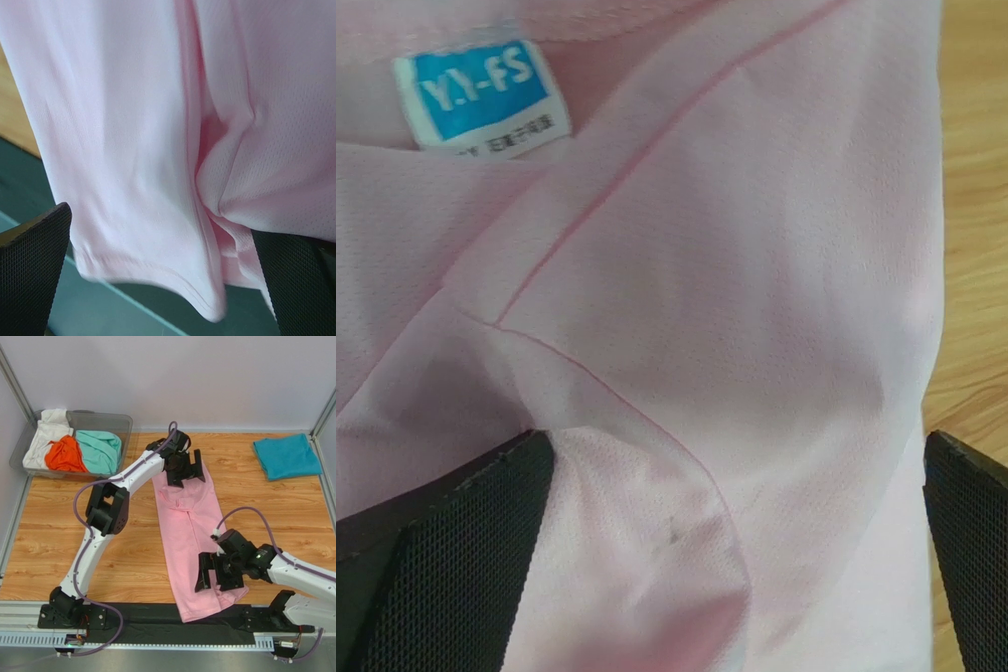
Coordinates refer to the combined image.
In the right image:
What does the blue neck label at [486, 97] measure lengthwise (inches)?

Roughly 1.1 inches.

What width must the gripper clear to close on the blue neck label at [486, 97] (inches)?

Close to 0.7 inches.

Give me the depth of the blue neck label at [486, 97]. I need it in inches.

Looks like 4.5 inches.

